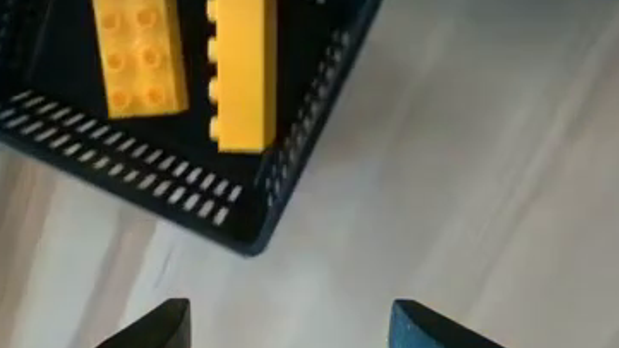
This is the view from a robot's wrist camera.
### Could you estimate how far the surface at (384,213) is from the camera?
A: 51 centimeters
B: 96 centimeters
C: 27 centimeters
C: 27 centimeters

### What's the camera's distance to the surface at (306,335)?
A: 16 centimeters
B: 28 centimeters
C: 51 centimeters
B: 28 centimeters

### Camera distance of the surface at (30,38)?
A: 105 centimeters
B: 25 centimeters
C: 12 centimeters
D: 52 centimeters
B: 25 centimeters

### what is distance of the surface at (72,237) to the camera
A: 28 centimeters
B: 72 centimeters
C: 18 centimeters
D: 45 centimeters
A: 28 centimeters

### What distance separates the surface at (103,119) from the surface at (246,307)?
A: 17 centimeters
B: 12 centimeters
B: 12 centimeters

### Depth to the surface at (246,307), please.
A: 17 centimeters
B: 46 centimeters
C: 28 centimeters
C: 28 centimeters

